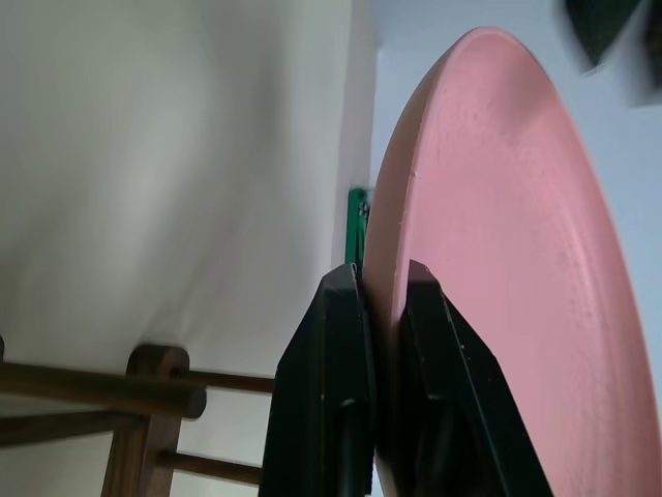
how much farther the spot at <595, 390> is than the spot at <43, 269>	41 mm
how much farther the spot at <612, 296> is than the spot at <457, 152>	63 mm
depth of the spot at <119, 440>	186 mm
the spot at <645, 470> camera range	178 mm
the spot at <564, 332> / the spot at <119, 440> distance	215 mm
